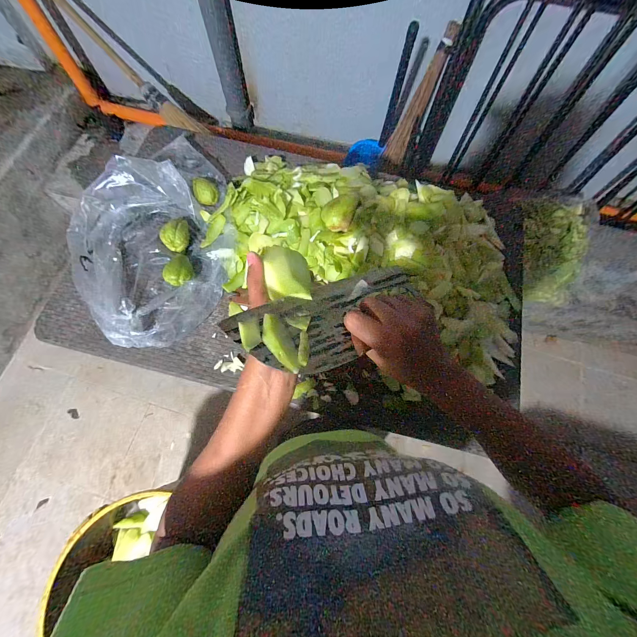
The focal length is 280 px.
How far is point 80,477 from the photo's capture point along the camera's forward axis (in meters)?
1.198

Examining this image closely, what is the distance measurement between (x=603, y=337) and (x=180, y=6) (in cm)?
230.2

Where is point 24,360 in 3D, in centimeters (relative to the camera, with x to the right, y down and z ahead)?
(-140.2, 19.9, 132.4)

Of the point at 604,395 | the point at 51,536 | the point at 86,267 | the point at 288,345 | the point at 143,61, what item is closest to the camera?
the point at 288,345

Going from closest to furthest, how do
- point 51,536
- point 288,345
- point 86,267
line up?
point 288,345, point 86,267, point 51,536

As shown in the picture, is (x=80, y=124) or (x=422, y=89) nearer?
(x=422, y=89)

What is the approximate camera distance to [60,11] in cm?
110.4

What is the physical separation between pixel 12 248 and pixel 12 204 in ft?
0.624

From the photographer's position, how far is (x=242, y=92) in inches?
49.84

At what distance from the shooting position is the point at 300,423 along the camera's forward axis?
632 millimetres

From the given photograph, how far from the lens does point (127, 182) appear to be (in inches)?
27.29

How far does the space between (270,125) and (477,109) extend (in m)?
0.905

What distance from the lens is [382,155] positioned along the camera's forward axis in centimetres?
122.0

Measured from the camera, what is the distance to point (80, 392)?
1.313 metres

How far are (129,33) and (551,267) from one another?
1.977 m

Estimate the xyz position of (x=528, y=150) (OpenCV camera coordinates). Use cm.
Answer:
(78.4, -62.6, 103.7)

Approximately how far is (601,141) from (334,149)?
3.326 ft

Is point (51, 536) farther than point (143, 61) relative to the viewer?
No

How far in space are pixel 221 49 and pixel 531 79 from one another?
3.829 feet

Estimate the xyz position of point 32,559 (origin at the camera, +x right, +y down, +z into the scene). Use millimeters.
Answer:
(-1117, 942, 1086)

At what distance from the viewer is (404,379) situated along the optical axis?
656 millimetres

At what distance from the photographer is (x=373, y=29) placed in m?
0.991

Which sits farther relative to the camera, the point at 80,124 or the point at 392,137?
the point at 80,124
